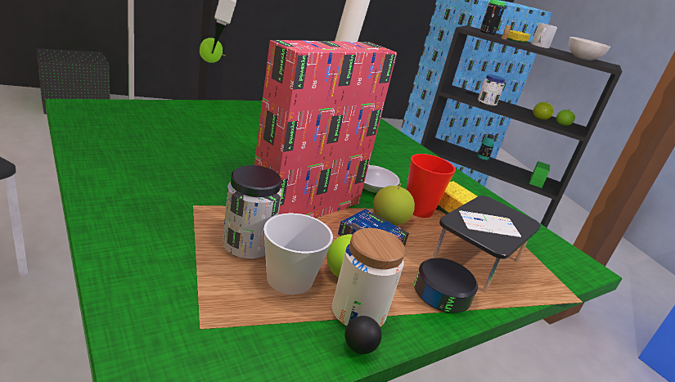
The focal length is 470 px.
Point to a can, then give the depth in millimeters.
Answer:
(445, 285), 633 millimeters

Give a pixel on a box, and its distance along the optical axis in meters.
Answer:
(321, 120), 0.682 meters

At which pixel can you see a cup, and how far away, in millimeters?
(428, 182), 817 millimeters

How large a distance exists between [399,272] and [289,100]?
0.269m

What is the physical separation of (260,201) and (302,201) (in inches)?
5.45

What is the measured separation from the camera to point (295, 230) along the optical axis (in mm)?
642

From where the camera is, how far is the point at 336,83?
2.189ft

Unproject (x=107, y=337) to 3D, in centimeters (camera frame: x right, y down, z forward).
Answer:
(-24.4, 15.5, 49.4)

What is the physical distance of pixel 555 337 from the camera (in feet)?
6.774

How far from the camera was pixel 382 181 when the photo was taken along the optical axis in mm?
952

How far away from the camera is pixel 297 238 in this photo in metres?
0.646

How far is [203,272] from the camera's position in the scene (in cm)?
61.1

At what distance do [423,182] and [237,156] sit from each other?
373 millimetres

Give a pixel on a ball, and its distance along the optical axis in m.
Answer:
[363, 334], 0.521 m

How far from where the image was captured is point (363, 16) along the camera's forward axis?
1021 mm

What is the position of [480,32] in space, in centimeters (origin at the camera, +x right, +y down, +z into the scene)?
(60.8, -67.4, 197.7)

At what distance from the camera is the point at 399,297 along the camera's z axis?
64.7 cm

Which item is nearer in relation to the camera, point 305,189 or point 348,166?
point 305,189

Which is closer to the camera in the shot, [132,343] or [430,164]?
[132,343]

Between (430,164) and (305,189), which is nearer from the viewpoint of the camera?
(305,189)

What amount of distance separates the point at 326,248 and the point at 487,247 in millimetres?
239
